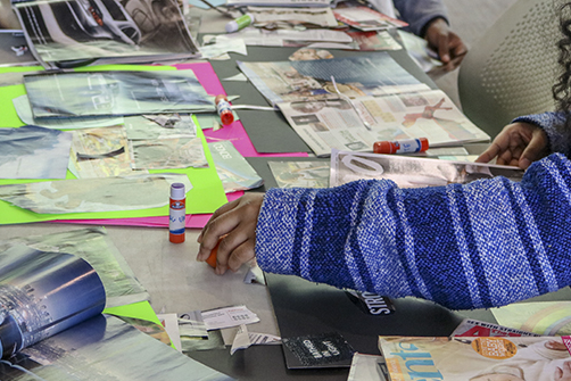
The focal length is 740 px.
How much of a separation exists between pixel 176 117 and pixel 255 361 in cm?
65

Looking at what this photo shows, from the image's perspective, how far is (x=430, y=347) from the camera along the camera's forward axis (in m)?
0.81

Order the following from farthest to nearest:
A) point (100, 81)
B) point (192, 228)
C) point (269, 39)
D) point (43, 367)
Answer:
1. point (269, 39)
2. point (100, 81)
3. point (192, 228)
4. point (43, 367)

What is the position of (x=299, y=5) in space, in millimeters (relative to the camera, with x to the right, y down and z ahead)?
(36, -478, 1912)

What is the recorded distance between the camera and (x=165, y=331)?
0.84 m

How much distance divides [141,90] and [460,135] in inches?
24.1

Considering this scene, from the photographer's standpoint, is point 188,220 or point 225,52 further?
point 225,52

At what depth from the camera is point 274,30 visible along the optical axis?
1.79 m

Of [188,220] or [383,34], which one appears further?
[383,34]

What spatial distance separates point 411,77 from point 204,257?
2.65 feet

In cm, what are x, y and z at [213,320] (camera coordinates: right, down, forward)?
(-9, 15, 88)

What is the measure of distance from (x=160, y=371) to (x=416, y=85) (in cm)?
100

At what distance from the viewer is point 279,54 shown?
1.69 meters

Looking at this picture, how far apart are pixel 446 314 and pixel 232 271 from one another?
0.28 m

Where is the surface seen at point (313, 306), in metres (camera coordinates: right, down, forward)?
(0.03, 0.14, 0.92)

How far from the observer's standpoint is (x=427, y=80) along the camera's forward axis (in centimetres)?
161

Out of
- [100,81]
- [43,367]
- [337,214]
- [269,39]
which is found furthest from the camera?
[269,39]

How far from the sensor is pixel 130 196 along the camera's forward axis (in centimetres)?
111

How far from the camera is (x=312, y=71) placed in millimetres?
1605

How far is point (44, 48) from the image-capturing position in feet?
5.00

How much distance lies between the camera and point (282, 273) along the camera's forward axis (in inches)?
35.0

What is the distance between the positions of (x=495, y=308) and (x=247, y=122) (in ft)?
2.02

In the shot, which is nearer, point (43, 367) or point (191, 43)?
point (43, 367)
